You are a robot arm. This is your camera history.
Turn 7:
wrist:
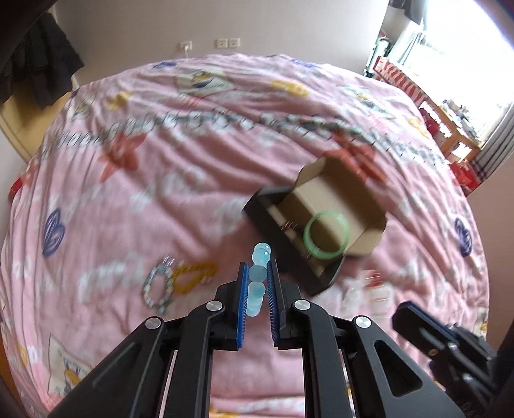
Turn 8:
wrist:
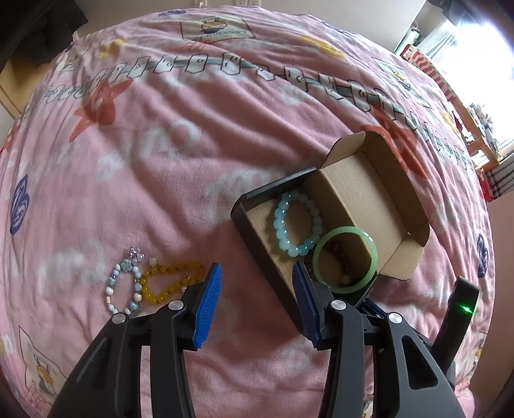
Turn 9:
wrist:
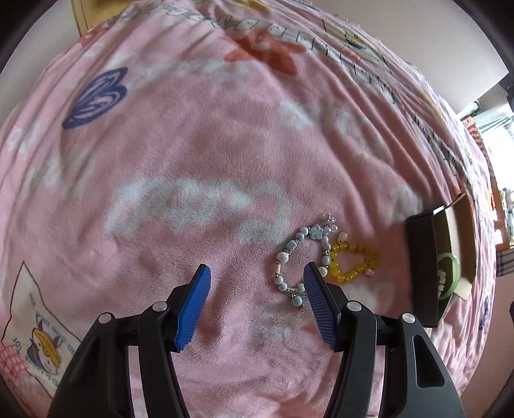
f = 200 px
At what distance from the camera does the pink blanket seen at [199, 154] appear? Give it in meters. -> About 0.166 m from the camera.
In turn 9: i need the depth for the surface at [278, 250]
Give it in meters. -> That's 0.167 m.
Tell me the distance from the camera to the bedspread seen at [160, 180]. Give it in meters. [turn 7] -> 0.340 m.
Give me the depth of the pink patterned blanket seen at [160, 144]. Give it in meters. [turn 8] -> 0.216 m, roughly.
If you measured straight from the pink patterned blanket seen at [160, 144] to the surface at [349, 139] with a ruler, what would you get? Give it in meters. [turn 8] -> 0.228 m or so.
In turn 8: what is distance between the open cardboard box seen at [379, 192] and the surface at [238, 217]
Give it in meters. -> Somewhere around 0.185 m.
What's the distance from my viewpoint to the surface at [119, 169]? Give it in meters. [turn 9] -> Its depth is about 0.146 m.
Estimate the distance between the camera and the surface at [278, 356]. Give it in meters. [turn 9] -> Looks like 0.151 m.
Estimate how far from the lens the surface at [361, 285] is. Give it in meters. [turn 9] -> Roughly 0.176 m from the viewpoint.
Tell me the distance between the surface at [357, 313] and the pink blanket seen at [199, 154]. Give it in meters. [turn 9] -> Roughly 0.167 m in a straight line.
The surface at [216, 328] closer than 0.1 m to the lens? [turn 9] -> no
